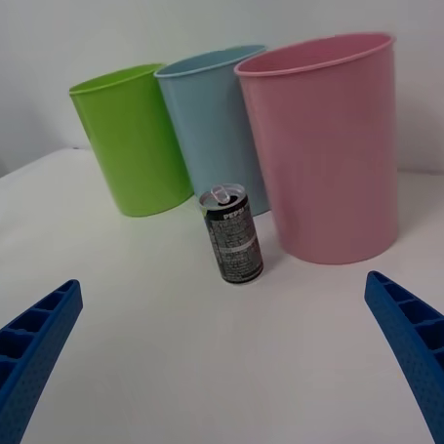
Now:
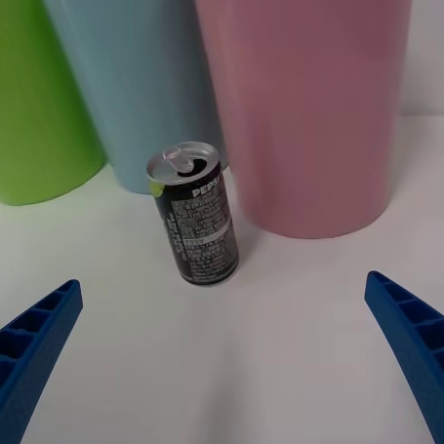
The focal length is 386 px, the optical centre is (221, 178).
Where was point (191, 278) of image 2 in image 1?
[225, 277]
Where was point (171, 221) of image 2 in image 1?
[211, 233]
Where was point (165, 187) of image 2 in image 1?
[207, 211]
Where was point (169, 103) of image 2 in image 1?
[233, 155]
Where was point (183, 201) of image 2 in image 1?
[218, 221]
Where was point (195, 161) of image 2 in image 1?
[231, 196]
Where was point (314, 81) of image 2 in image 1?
[309, 151]
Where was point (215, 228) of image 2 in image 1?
[240, 243]
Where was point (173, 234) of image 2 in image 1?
[213, 243]
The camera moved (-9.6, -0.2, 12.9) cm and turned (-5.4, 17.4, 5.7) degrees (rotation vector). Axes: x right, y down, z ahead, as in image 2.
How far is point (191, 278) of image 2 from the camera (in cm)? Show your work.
In image 1: (225, 277)
Lens distortion: small
With the camera's turn undone = (225, 277) rotated by (5.4, -17.4, -5.7) degrees = (114, 247)
Shift in x = 114 - 191 = -77 px
Pixels from centre = 114 - 221 = -107 px
Depth = (focal length × move right - pixels from centre × move ahead) / shift = (386 × (-9.6) - (-107) × 12.9) / (-77) = (-3705.6 - (-1380.3)) / (-77) = -2325.3 / (-77) = 30.2 cm
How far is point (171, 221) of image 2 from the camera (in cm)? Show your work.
In image 1: (211, 233)
Lens distortion: small
With the camera's turn undone = (211, 233) rotated by (5.4, -17.4, -5.7) degrees = (94, 205)
Shift in x = 94 - 171 = -77 px
Pixels from centre = 94 - 221 = -127 px
Depth = (focal length × move right - pixels from centre × move ahead) / shift = (386 × (-9.6) - (-127) × 12.9) / (-77) = (-3705.6 - (-1638.3)) / (-77) = -2067.3 / (-77) = 26.8 cm
